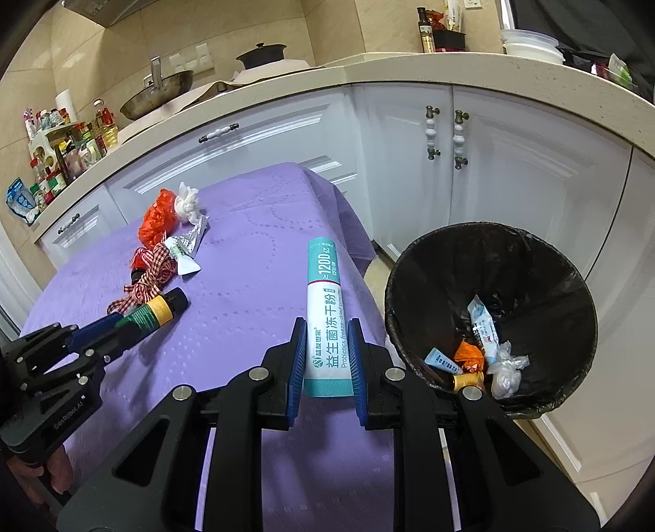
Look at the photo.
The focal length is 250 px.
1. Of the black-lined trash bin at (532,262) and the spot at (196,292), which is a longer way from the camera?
It would be the black-lined trash bin at (532,262).
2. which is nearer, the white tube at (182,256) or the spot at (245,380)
Pretty sure it's the spot at (245,380).
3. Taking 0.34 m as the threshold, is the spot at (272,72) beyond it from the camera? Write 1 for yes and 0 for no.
1
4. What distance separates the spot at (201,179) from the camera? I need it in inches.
Its depth is about 25.4 in.
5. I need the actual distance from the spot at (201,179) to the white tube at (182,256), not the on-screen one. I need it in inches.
About 20.7 in.
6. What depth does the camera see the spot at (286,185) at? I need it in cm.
I'd say 34.6 cm.
